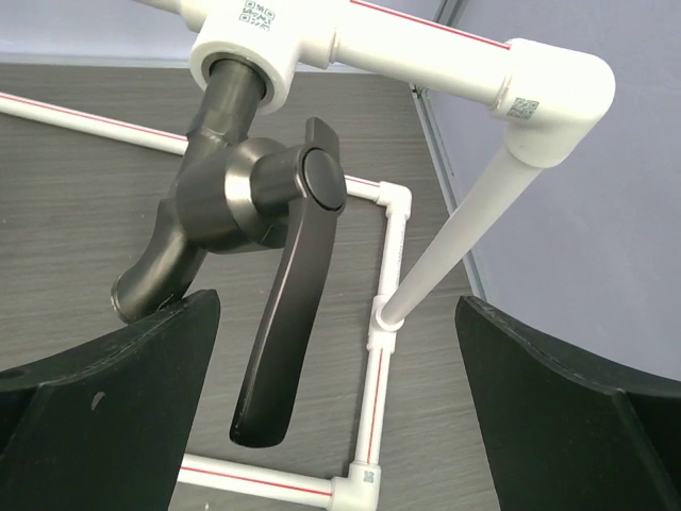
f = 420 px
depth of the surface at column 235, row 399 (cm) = 45
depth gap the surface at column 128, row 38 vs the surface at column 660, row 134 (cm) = 26
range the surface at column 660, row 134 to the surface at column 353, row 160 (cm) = 37
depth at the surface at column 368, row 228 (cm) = 58
